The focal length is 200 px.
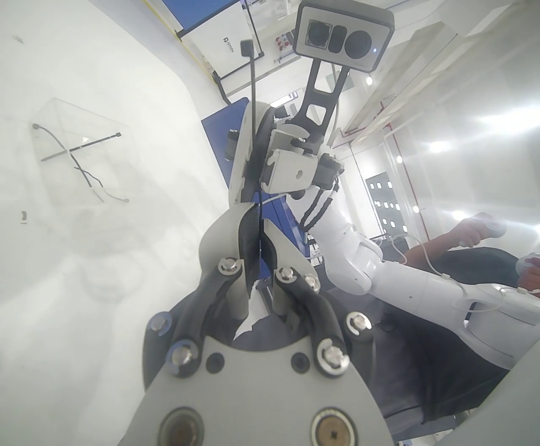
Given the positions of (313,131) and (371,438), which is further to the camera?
(313,131)

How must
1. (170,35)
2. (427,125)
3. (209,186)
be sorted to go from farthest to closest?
(427,125), (170,35), (209,186)

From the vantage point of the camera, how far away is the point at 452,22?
9.856ft

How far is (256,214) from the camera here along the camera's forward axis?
0.410ft

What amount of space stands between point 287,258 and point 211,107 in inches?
147.29

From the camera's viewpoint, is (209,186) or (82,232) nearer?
(82,232)

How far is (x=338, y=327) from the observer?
0.068m

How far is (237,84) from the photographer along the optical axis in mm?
4096

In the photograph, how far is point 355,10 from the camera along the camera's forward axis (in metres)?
0.124

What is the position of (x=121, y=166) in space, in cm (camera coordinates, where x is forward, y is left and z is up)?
(27.7, 19.7, 7.9)

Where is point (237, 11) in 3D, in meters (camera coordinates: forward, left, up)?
(2.873, 0.373, 3.216)

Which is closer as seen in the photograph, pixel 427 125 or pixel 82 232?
pixel 82 232

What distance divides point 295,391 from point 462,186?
20.356 feet

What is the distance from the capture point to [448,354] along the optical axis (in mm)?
418

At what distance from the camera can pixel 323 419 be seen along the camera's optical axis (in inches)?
1.91

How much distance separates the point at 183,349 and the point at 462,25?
18.542 ft

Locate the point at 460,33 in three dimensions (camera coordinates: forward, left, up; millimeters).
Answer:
(3026, -3520, 3345)

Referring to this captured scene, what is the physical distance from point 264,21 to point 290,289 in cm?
566.5

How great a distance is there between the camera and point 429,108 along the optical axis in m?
4.608

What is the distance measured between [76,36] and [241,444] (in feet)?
1.560

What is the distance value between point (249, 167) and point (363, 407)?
0.115m

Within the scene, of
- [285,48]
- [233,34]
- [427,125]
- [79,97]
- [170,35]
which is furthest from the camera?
[427,125]

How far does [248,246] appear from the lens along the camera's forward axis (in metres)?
0.113
